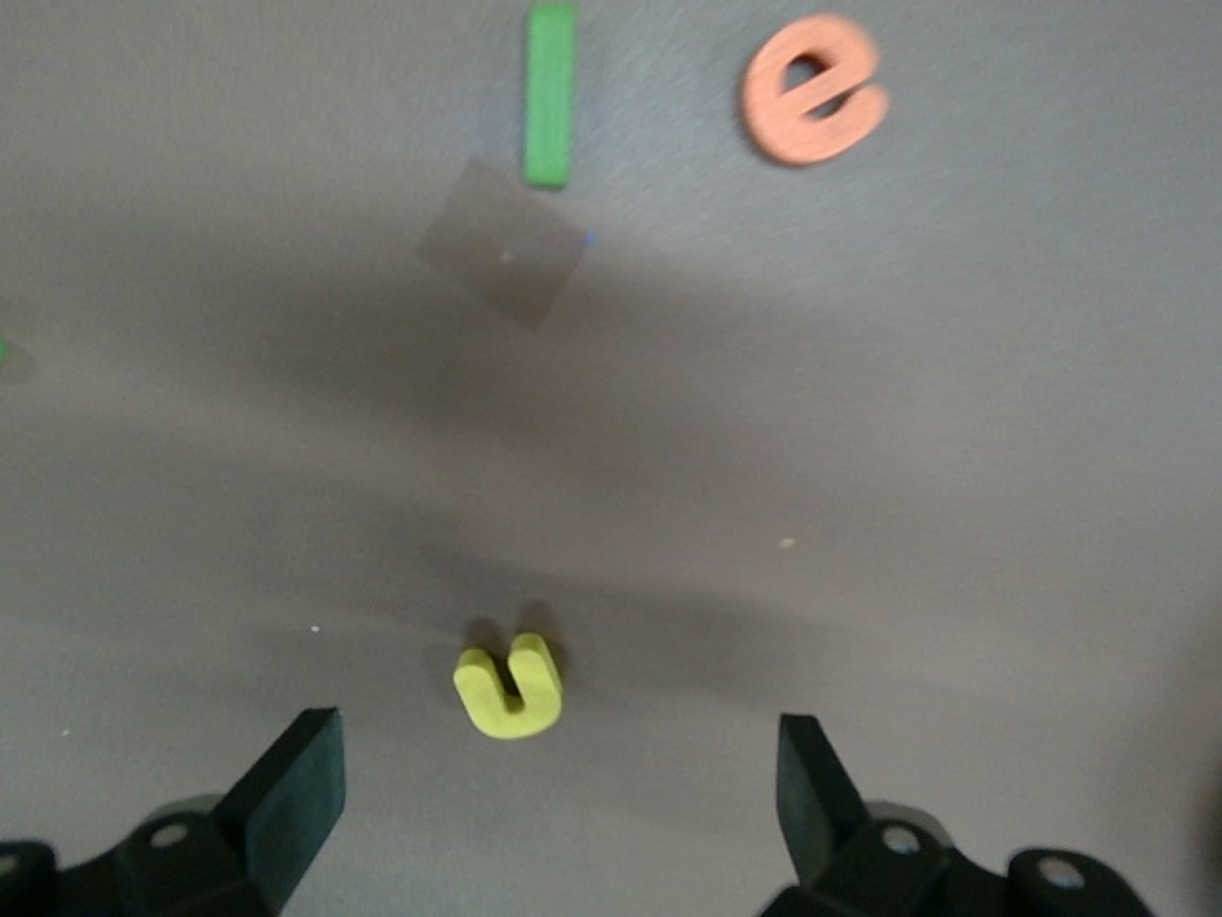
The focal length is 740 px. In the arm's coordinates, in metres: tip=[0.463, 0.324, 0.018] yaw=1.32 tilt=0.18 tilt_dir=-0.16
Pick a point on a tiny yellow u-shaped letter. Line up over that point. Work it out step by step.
Tiny yellow u-shaped letter: pixel (503, 715)
Spot straight below the gripper: (570, 670)
Offset right in the image ~ -0.017 m
Offset up in the image ~ -0.009 m
Image right, in the arm's axes = (cos(yaw), sin(yaw)) = (cos(1.32), sin(1.32)) = (0.248, 0.969)
Image up, in the arm's axes = (-sin(yaw), cos(yaw)) = (-0.969, 0.248)
Move = offset right * image right + offset up * image up = -0.017 * (0.248, 0.969) + (-0.009) * (-0.969, 0.248) = (0.005, -0.019) m
Target = tip + move = (0.463, 0.324) + (0.005, -0.019) = (0.468, 0.305) m
Distance to move = sqrt(0.005**2 + (-0.019)**2) = 0.01965 m
Lined up before moving (within 0.02 m)? 0.01965 < 0.02, so yes
